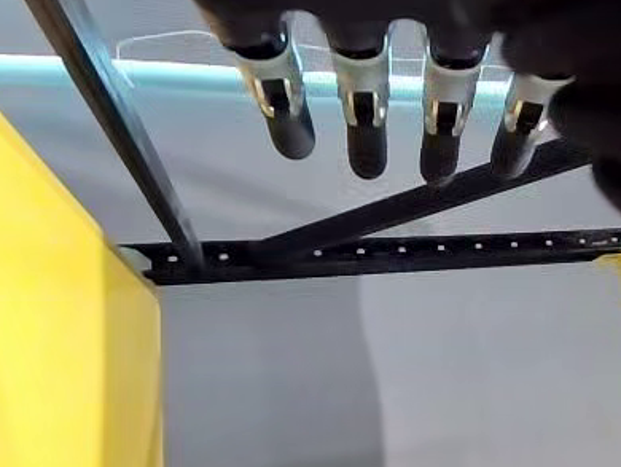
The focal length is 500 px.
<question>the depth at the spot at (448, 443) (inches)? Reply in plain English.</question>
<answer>Somewhere near 24.5 in.</answer>
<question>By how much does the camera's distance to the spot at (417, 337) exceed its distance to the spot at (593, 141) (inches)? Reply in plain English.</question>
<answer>by 23.7 in</answer>
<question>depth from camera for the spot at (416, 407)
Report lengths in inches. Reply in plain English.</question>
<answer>The spot at (416, 407) sits about 25.0 in away.</answer>
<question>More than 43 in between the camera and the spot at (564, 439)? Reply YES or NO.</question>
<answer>NO</answer>
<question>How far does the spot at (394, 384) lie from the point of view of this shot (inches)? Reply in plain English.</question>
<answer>Around 25.4 in.</answer>
